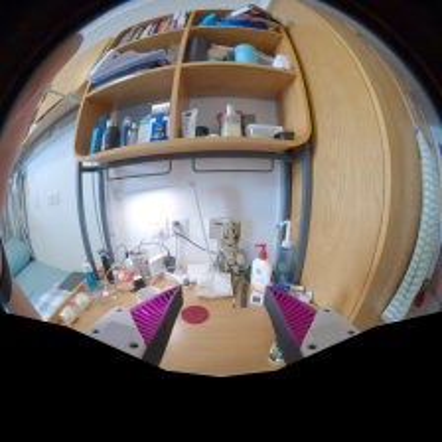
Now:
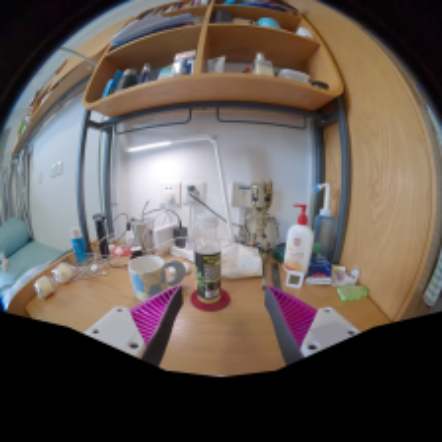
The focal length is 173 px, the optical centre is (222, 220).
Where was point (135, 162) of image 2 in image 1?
[126, 199]
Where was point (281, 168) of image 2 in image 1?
[251, 202]
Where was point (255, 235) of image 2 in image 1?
[228, 264]
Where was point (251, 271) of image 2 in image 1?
[224, 293]
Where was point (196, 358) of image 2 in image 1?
[188, 354]
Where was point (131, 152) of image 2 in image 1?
[122, 190]
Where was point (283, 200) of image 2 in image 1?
[253, 229]
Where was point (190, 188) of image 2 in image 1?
[175, 223]
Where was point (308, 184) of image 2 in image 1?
[276, 214]
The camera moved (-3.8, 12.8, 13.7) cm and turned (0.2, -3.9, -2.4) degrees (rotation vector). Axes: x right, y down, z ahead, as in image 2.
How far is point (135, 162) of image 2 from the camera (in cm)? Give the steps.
Same point in image 1: (126, 199)
Lens distortion: too large to triangulate
Depth ≈ 62.8 cm
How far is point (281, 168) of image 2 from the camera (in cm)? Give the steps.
Same point in image 1: (251, 202)
Lens distortion: too large to triangulate
Depth ≈ 61.0 cm
